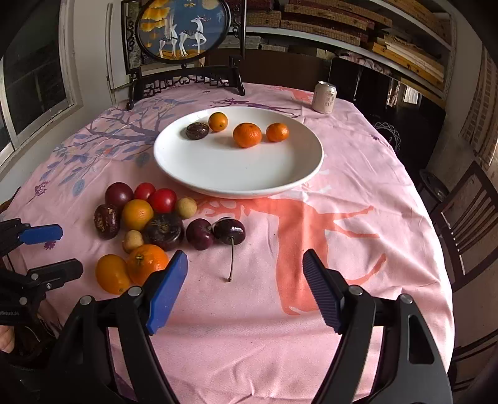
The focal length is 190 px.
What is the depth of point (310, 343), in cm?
11.7
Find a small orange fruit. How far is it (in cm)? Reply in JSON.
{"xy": [218, 121], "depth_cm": 31.3}
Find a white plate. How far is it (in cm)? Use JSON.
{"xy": [193, 168], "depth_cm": 26.0}
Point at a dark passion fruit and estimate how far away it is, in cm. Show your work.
Pixel: (197, 130)
Endpoints: (186, 136), (208, 125)
Size in pixels = √((208 - 186)² + (136 - 125)²) = 25 px
True size ≈ 4.1 cm
Distance from the camera = focal length × true size / size in pixels = 190 × 4.1 / 25 = 31.2 cm
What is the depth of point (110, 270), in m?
0.127
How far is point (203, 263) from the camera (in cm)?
17.3
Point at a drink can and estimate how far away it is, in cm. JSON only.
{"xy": [324, 97], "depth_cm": 44.0}
